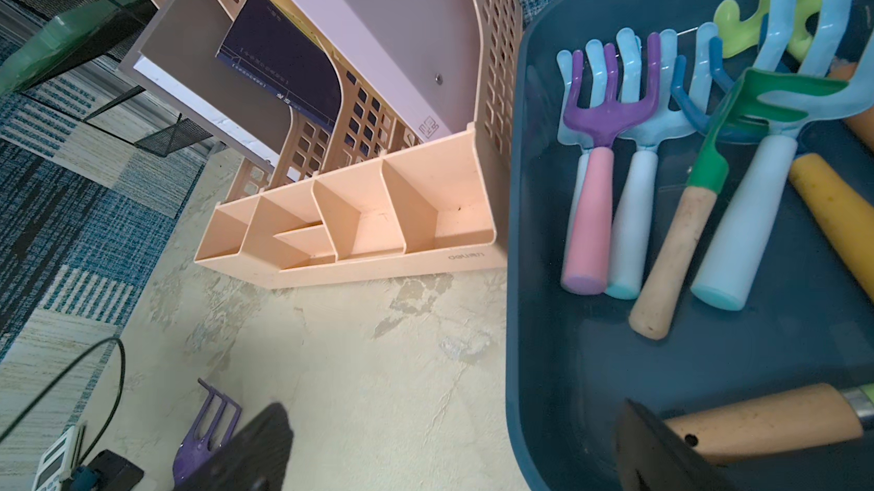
Which direction of camera yaw, left or right, would bring the wooden handle seen at [808, 417] closer to the middle of the image?
Options: right | left
-> right
Does the wooden handle seen at [808, 417] come before or after the image centre in a right-to-left scan?
Options: after | before
-> before
Should someone push the yellow handle seen at [850, 228] leftward, as the camera sees it, to bring it within the gripper's reach?
Options: yes | no
-> yes
